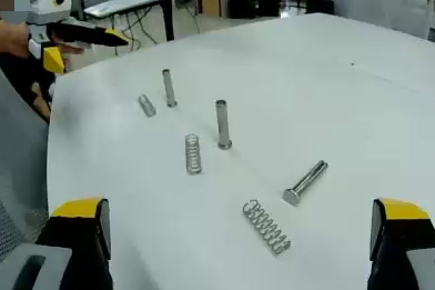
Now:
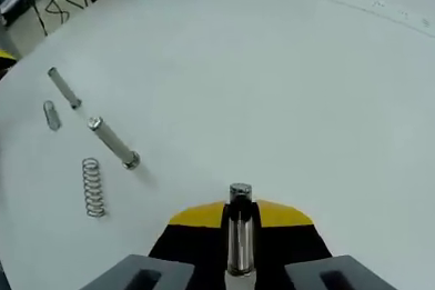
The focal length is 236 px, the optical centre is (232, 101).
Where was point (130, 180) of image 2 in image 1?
[223, 156]
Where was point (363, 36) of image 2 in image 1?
[394, 99]
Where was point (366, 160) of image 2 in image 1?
[390, 165]
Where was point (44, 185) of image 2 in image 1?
[133, 149]
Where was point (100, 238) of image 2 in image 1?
[191, 189]
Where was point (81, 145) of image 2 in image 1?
[178, 130]
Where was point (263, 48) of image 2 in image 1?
[324, 97]
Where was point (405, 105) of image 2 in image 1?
[419, 141]
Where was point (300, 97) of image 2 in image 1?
[348, 127]
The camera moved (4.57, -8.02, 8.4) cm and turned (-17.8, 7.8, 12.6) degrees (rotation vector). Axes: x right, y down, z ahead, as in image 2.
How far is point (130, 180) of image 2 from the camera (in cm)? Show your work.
Same point in image 1: (223, 156)
Lens distortion: too large to triangulate
Depth ≈ 17.3 cm
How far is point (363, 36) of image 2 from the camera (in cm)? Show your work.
Same point in image 1: (394, 99)
Lens distortion: too large to triangulate
Depth ≈ 25.5 cm
